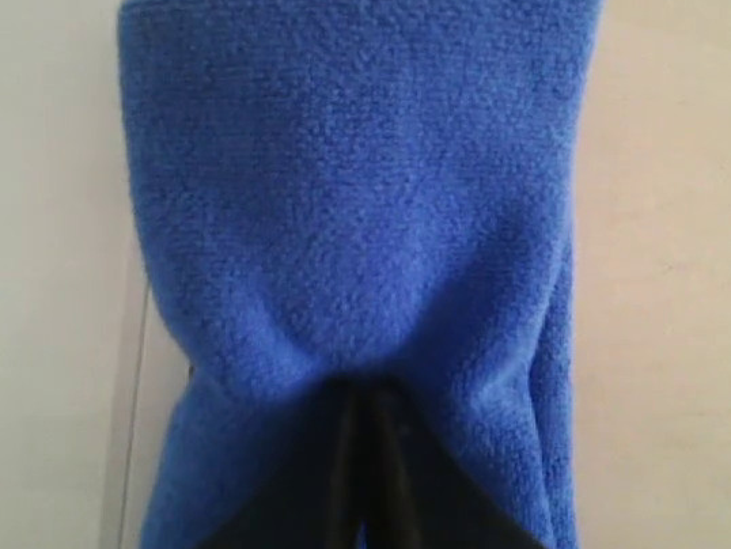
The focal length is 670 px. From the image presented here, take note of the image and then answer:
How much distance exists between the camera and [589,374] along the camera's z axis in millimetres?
148

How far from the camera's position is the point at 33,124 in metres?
0.132

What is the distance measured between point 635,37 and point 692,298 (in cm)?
5.9

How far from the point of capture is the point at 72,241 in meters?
0.133

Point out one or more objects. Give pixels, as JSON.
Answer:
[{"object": "cloth", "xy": [358, 185]}]

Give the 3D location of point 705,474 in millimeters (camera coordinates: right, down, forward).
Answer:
(76, 45, 152)

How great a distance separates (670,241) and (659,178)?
1.4 cm

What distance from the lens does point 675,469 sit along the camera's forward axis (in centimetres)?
15.1

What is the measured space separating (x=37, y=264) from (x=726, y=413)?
0.150 m

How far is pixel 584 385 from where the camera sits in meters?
0.148

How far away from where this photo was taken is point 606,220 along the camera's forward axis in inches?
5.82

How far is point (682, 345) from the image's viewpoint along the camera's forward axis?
0.151 meters

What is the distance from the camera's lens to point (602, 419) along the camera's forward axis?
0.488 ft

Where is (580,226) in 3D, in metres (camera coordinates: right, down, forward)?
(0.047, -0.011, 0.147)
